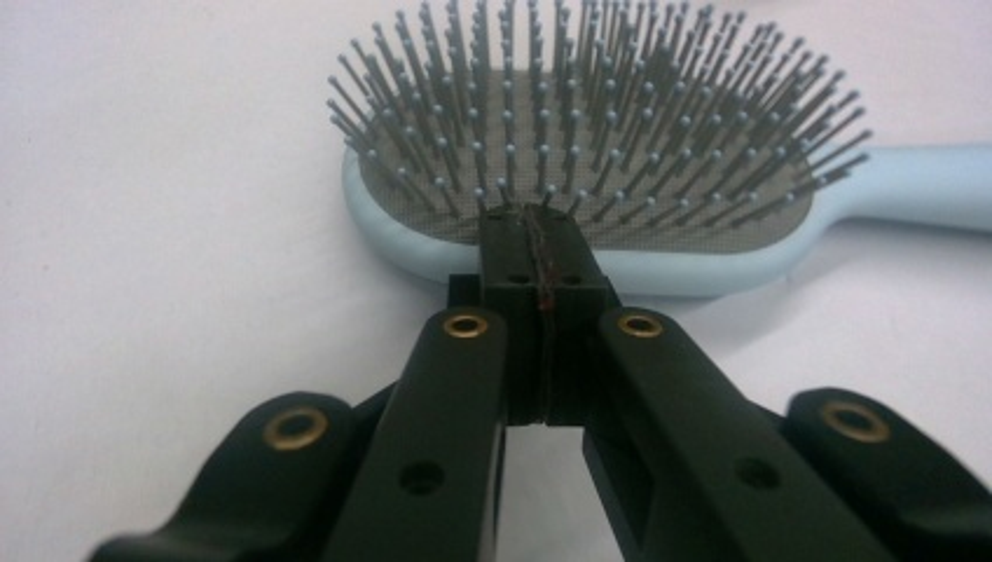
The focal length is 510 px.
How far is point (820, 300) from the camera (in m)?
0.13
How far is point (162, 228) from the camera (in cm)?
13.1
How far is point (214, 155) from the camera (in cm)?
14.4
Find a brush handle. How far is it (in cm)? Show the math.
Pixel: (925, 183)
Edge pixels: (904, 148), (904, 221)
Size in pixels = 221 - 148 = 73 px
Actual size ~ 1.9 cm
Distance = focal length * actual size / size in pixels = 510 * 1.9 / 73 = 13.3 cm
